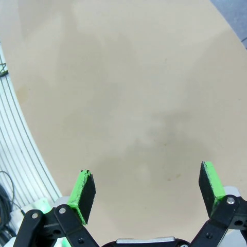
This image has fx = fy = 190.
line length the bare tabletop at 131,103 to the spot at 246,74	29.5 centimetres
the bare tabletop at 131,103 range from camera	41.5 centimetres
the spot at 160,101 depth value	40.5 centimetres
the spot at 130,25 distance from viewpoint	41.7 centimetres
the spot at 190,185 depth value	39.2 centimetres
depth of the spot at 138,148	41.1 centimetres
